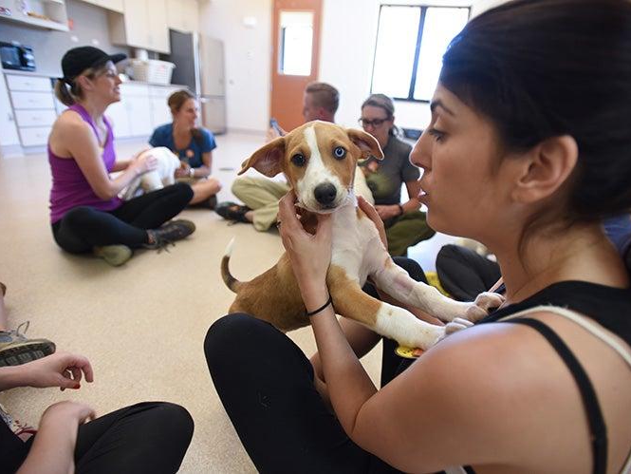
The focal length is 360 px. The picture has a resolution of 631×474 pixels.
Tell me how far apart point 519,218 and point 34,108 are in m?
7.18

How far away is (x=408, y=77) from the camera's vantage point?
345 inches

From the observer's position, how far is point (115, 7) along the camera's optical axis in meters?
7.14

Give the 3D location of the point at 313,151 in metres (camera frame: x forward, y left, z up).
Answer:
(1.23, 0.01, 0.29)

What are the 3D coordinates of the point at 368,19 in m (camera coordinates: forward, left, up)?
(8.46, -1.26, 5.14)

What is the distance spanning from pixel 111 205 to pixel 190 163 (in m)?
1.47

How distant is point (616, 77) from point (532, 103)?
3.8 inches

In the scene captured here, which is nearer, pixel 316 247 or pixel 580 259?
pixel 580 259

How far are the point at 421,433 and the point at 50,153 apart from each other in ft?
9.20

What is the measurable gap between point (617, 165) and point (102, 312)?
2.24 m

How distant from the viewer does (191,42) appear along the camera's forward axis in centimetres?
862

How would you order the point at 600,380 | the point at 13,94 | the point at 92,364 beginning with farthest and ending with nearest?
the point at 13,94 > the point at 92,364 > the point at 600,380

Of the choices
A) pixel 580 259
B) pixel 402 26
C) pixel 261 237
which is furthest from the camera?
pixel 402 26

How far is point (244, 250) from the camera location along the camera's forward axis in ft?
9.61

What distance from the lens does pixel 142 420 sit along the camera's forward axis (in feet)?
3.02

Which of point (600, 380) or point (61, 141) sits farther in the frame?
point (61, 141)

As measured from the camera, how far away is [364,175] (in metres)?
2.78

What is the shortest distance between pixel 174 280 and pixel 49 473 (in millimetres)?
1614

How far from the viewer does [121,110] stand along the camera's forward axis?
721cm

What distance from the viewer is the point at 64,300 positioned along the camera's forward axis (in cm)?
207

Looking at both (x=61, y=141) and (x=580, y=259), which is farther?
(x=61, y=141)

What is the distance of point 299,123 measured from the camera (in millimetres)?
9846

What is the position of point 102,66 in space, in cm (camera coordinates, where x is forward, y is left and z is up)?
(242, 142, 113)
